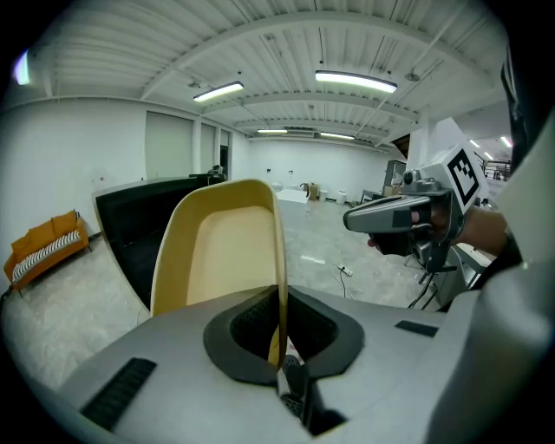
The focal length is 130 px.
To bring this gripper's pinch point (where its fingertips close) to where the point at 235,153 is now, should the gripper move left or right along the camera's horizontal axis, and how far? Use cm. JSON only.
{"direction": "left", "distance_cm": 181.6}

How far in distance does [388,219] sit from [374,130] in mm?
5085

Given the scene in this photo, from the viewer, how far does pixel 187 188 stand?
15.79 inches

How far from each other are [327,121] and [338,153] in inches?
61.71

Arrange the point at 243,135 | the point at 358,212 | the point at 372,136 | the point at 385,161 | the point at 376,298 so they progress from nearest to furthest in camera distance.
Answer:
1. the point at 358,212
2. the point at 376,298
3. the point at 372,136
4. the point at 385,161
5. the point at 243,135

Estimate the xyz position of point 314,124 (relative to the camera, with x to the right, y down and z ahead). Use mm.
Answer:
(1227, -3244, 3731)

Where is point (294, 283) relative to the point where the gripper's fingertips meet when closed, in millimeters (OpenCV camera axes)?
(169, 614, 1205)

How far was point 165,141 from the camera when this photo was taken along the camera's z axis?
2532mm

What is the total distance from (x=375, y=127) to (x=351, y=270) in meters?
4.40

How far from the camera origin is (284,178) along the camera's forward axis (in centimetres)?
582.5

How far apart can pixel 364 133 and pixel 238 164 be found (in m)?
5.03

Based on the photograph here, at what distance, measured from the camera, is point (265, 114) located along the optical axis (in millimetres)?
3574

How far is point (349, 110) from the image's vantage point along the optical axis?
8.411ft

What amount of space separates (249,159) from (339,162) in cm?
416.8

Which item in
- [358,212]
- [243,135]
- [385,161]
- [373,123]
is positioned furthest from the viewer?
[243,135]

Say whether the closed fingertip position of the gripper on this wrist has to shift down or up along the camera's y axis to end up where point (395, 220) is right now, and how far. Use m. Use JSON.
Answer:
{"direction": "up", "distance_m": 0.054}

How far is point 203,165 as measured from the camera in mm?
4039

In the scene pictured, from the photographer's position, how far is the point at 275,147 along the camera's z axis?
5.46 meters

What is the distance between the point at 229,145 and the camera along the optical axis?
15.874 ft

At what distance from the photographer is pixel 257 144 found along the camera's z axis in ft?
18.52

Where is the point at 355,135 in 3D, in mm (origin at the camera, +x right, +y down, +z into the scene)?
(2749, -3037, 3777)

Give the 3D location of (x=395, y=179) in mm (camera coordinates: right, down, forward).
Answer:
(3568, -1250, 3106)

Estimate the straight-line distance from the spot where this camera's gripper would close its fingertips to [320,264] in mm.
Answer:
1702

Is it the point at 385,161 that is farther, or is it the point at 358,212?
the point at 385,161

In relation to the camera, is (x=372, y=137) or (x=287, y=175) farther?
(x=287, y=175)

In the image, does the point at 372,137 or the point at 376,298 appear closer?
the point at 376,298

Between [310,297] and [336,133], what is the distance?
551.3cm
